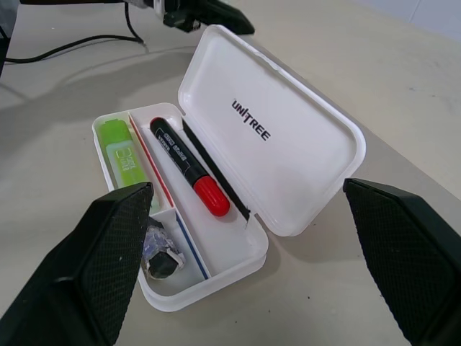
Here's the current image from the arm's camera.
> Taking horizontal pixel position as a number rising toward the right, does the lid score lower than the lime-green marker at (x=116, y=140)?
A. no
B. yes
A
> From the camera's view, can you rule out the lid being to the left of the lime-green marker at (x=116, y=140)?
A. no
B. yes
B
